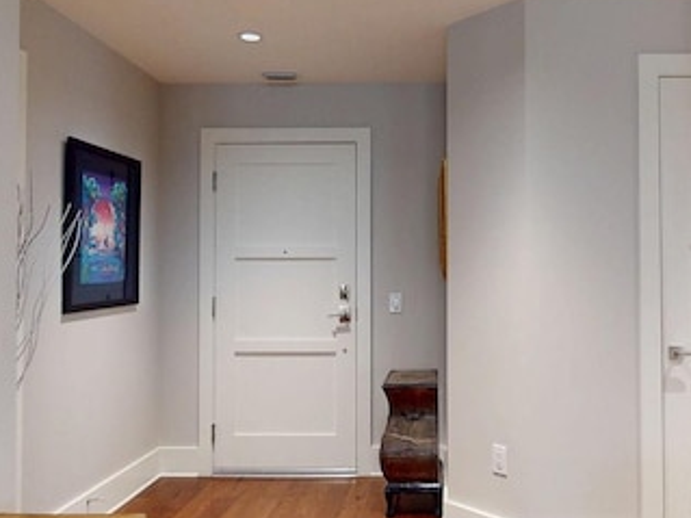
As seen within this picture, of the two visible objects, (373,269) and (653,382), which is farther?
(373,269)

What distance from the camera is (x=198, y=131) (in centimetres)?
423

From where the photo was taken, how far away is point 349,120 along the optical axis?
4.12 m

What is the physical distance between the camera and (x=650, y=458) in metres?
2.56

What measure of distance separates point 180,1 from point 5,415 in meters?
1.93

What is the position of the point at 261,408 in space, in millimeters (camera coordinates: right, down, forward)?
(-499, 926, 4141)

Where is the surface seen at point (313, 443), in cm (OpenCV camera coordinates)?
(-18, 114, 409)

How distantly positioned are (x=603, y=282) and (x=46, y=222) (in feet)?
8.01

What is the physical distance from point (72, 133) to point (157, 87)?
1.06m

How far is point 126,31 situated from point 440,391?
2545mm

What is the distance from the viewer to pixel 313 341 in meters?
4.11

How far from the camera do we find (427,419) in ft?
11.6

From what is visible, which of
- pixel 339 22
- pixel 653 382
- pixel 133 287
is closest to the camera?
pixel 653 382

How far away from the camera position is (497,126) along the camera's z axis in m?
2.80

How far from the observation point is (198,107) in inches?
167

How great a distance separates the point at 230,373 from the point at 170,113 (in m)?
1.67

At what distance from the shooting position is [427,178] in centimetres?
403

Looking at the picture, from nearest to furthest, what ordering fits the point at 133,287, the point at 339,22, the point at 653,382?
the point at 653,382, the point at 339,22, the point at 133,287

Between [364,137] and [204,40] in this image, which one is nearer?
[204,40]

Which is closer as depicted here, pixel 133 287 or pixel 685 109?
pixel 685 109

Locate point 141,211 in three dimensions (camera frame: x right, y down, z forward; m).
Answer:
(-1.15, -0.28, 3.96)

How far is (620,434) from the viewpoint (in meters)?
2.59

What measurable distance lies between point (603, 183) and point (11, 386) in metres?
2.19
